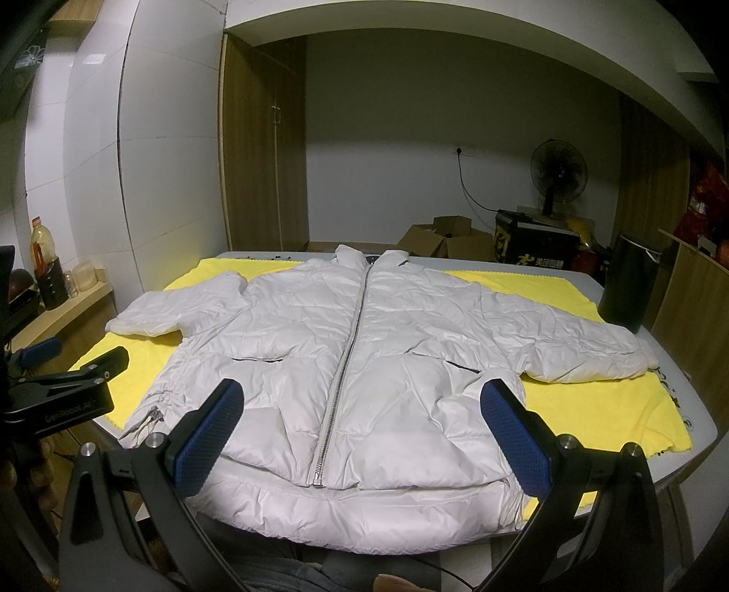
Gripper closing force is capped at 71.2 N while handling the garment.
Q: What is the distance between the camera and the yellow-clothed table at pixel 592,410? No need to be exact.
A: 0.30 meters
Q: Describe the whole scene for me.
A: A pale padded jacket is laid out flat, front side up, on a table partly covered with yellow cloth. Two dark gripper fingers with blue pads reach in from the bottom of the view. Behind the table are a fan, an open cardboard box and wooden cabinet doors, with a bottle on a shelf to the left.
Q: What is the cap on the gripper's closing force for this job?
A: The closing force is capped at 71.2 N.
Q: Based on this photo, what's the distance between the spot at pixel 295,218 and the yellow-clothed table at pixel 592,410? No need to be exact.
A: 1.87 meters
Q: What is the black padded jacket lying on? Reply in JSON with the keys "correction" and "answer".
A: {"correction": "The padded jacket is white or light grey, not black.", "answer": "It is lying on a yellow cloth spread over a table."}
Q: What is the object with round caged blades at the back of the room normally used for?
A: Moving air to cool people
